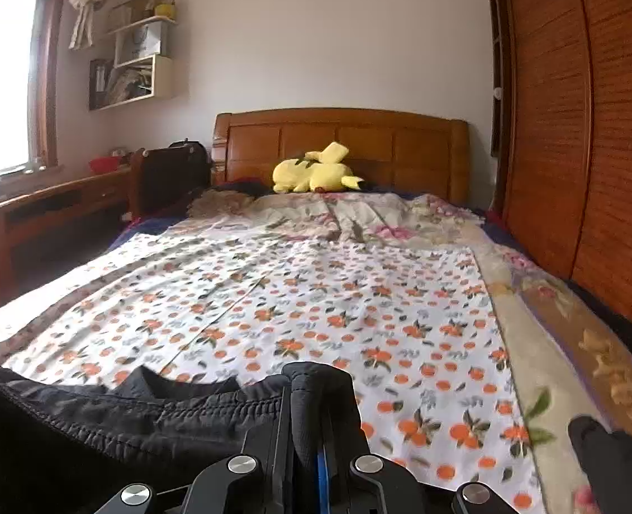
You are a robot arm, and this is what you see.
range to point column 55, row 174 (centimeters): 162
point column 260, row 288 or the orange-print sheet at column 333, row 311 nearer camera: orange-print sheet at column 333, row 311
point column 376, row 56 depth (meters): 1.77
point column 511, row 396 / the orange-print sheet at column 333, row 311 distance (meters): 0.36
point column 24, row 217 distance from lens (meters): 1.12
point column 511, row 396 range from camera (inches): 15
